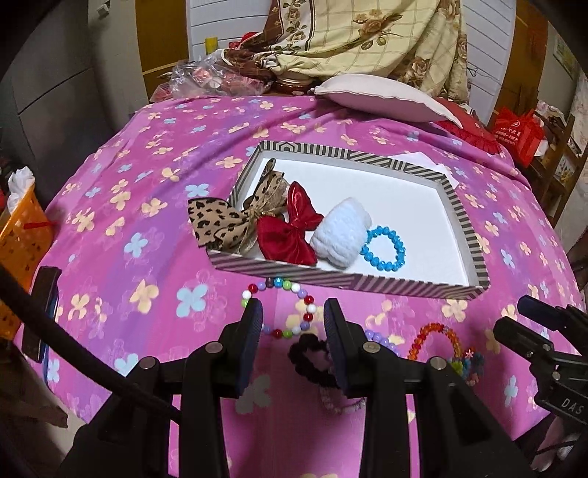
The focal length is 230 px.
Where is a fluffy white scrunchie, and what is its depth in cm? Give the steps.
Pixel: (337, 239)
Endpoints: (323, 220), (363, 244)
Apparent size = √((363 − 323)² + (244 − 220)²) = 47 px
Physical size ≈ 4.7 cm
Depth = focal length × physical size ÷ apparent size = 230 × 4.7 ÷ 47 = 23.0 cm
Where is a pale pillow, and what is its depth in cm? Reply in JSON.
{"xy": [376, 95], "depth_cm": 43.0}
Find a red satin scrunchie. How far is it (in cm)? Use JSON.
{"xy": [280, 239], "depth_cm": 23.2}
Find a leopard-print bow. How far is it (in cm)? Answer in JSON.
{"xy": [221, 228], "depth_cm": 21.2}
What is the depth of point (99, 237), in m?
0.251
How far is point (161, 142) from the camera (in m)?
0.430
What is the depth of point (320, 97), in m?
0.574
